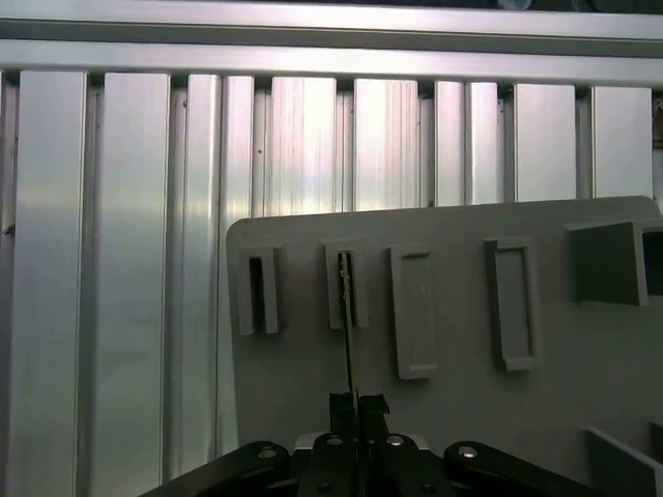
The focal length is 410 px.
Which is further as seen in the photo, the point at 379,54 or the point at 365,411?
the point at 379,54

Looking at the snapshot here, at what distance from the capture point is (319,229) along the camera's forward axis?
0.614 ft

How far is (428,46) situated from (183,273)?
0.16 m

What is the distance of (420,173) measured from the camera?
19.9cm

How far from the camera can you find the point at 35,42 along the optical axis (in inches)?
7.61

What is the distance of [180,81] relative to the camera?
199mm

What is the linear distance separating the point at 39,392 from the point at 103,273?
0.204 feet

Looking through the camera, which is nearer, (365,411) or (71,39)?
(365,411)

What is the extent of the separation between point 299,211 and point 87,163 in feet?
0.34

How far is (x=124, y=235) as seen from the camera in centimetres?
19.3

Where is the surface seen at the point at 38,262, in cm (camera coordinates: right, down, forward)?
(-13.7, 0.4, 19.2)

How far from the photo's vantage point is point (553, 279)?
0.19 m

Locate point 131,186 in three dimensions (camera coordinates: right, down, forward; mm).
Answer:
(-95, -32, 194)

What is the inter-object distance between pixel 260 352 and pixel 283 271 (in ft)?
0.12

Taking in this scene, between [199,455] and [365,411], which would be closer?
[365,411]

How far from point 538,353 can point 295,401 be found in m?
0.11

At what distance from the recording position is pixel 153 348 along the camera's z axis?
0.627 ft

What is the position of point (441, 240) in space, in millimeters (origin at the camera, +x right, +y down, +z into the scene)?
(51, -6, 189)

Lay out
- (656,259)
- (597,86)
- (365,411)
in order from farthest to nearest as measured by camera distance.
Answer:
(597,86), (656,259), (365,411)

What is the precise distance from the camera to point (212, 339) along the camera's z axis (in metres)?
0.19

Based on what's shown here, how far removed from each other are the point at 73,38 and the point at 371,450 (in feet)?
0.74

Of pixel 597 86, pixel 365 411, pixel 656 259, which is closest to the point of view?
pixel 365 411

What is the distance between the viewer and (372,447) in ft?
0.39
